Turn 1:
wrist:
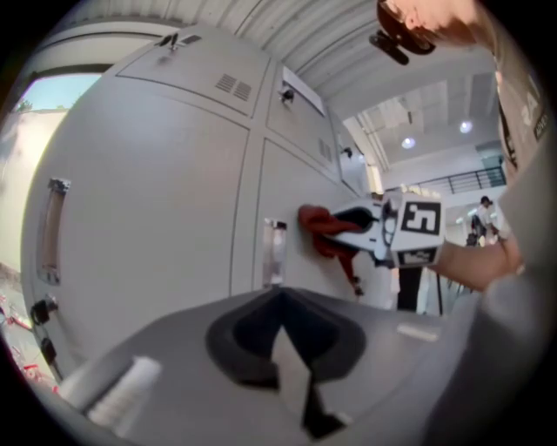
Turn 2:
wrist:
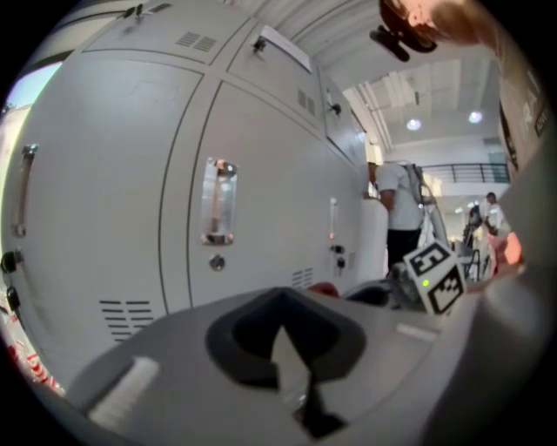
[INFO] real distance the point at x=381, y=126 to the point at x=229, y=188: 252.9 inches
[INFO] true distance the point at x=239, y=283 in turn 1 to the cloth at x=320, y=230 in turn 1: 5.5 inches
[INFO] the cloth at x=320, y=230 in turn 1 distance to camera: 7.9 inches
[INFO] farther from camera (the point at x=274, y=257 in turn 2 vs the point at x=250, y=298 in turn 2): the point at x=274, y=257 in turn 2
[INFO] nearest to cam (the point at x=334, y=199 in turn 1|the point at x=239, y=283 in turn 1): the point at x=239, y=283 in turn 1
